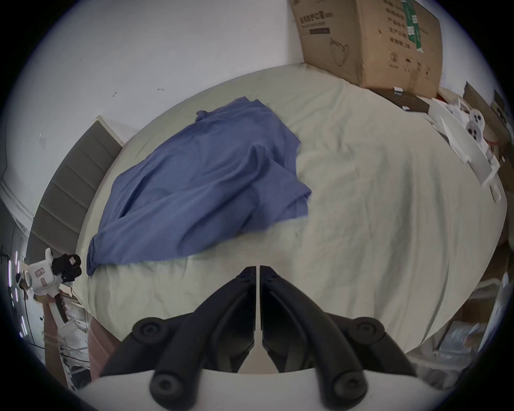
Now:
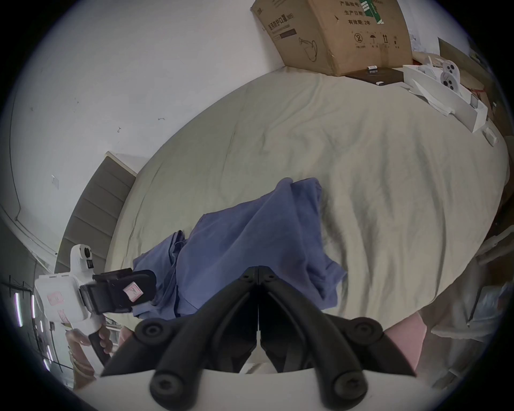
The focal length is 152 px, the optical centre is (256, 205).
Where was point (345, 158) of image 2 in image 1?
[366, 182]
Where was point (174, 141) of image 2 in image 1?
[170, 115]
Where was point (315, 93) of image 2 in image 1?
[337, 98]
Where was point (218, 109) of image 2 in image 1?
[224, 90]
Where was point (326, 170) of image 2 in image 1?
[344, 190]
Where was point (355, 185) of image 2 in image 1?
[373, 216]
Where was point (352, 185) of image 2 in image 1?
[370, 216]
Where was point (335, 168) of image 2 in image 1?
[355, 191]
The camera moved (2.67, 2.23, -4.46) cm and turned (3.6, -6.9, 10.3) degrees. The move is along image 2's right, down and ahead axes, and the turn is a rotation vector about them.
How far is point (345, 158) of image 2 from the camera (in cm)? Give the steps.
Match in image 1: (366, 182)
Lens distortion: too large to triangulate
Depth by eye ≈ 20.0 cm
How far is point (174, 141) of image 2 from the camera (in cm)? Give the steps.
Match in image 1: (170, 115)
Lens distortion: too large to triangulate
Depth by eye ≈ 79.4 cm
